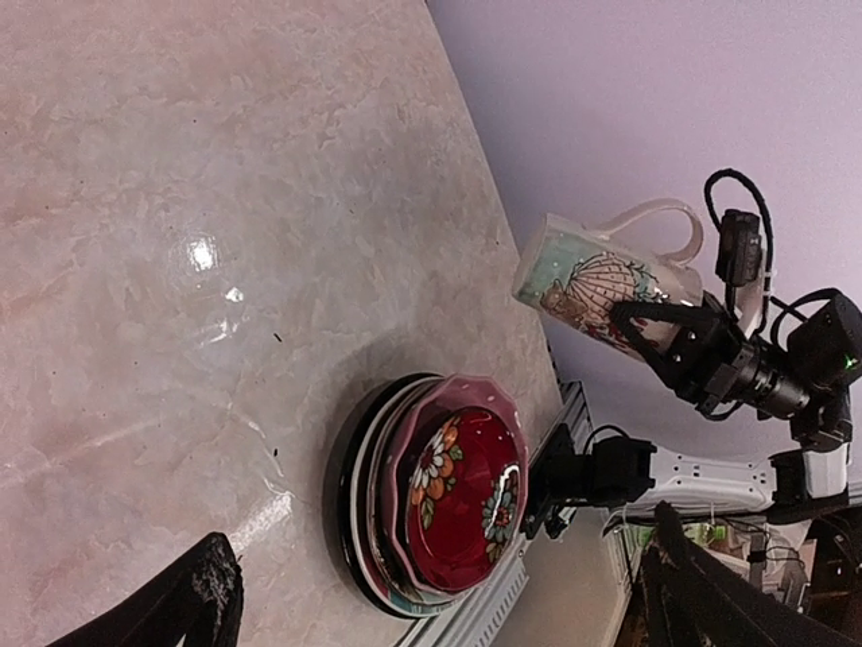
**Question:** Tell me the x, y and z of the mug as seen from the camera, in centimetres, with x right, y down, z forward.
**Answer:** (10.4, -4.0, 33.5)

